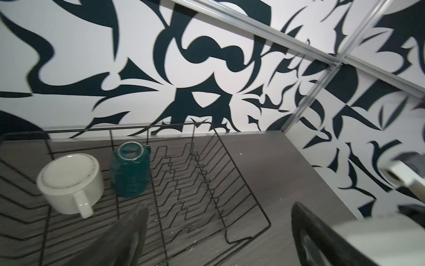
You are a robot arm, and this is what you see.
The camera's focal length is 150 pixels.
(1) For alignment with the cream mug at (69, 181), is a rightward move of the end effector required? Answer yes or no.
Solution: no
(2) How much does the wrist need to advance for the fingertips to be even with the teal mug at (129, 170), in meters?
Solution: Close to 0.167 meters.
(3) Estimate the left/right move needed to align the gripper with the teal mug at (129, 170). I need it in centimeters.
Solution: Roughly 17.5 centimeters left for the teal mug at (129, 170).
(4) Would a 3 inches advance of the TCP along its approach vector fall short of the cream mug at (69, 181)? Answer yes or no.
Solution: yes
